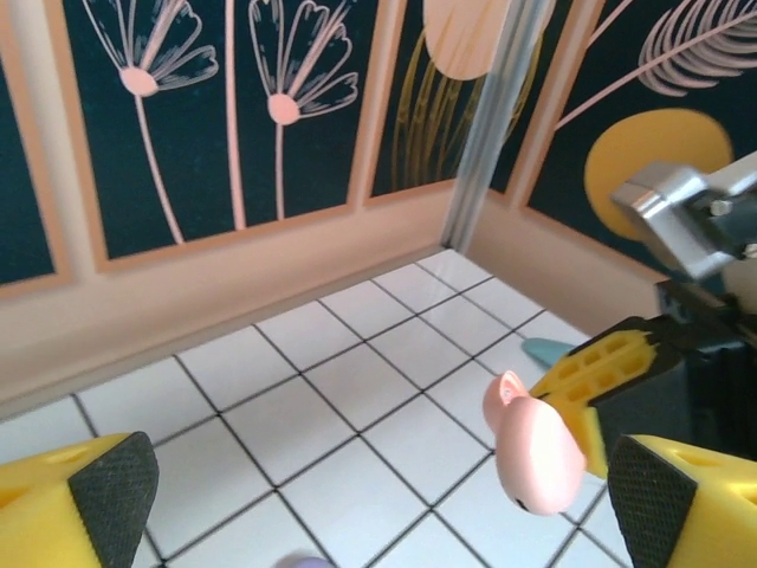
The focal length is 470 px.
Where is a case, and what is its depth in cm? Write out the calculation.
Pixel: (538, 444)
Edges: (495, 464), (564, 423)
Apparent span = sqrt((564 - 495)^2 + (464 - 423)^2) = 80 px
Physical span ≈ 3.1 cm
Depth = focal length * physical span / apparent span = 470 * 3.1 / 80 = 18.2 cm
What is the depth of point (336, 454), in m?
0.45
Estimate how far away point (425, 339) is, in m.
0.62
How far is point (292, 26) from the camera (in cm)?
45.5
